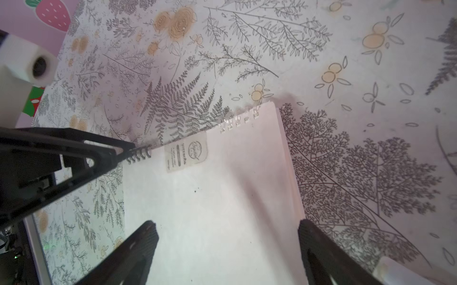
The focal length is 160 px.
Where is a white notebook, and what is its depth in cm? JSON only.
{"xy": [222, 206], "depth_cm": 15.1}
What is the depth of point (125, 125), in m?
0.25
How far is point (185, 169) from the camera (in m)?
0.18
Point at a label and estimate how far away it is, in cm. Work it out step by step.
Position in the image: (186, 152)
Edge pixels: (182, 139), (191, 165)
Apparent span = sqrt((191 - 182)^2 + (165 - 139)^2) = 28 px
Physical span: about 3.2 cm
Distance = focal length * physical span / apparent span = 160 * 3.2 / 28 = 18.3 cm
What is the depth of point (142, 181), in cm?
21.3
